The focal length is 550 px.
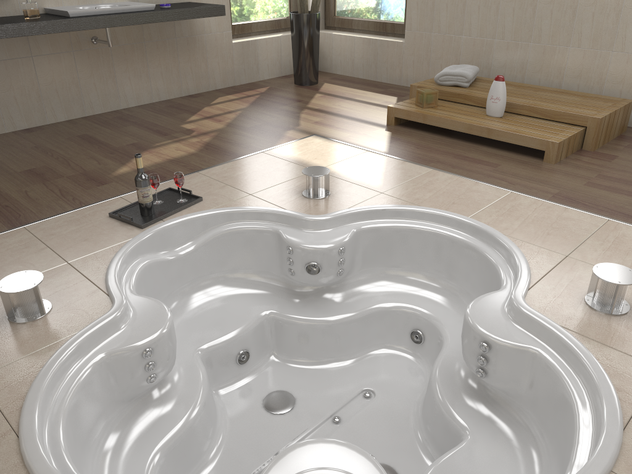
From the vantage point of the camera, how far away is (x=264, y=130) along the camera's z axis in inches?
157

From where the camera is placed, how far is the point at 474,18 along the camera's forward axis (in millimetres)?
4537

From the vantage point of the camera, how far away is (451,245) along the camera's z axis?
2643 mm

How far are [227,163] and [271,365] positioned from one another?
134 centimetres

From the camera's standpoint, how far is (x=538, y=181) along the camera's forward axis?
308cm

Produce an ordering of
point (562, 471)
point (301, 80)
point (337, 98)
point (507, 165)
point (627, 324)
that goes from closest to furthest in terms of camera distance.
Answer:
1. point (562, 471)
2. point (627, 324)
3. point (507, 165)
4. point (337, 98)
5. point (301, 80)

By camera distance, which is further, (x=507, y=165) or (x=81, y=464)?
(x=507, y=165)

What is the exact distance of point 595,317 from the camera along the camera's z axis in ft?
6.36

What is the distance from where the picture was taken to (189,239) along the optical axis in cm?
271

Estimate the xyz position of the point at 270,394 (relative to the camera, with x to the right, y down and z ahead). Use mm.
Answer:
(-208, 719, 2504)

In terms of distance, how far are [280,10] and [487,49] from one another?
2257 mm

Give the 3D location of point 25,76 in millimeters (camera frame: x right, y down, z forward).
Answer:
(-2112, -1169, 3981)

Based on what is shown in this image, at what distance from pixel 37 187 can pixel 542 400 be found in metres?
2.75

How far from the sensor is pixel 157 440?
1967mm

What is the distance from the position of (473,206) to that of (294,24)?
3075 millimetres

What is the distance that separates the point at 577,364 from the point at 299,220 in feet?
4.54

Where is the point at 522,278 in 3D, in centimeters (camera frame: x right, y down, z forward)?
(81, 16, 214)

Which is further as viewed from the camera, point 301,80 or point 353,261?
point 301,80

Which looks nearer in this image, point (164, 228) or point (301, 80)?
point (164, 228)

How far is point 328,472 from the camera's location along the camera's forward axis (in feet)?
4.44

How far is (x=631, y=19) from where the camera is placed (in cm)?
376

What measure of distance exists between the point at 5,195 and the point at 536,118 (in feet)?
10.8

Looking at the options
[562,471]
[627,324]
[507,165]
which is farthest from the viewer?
[507,165]
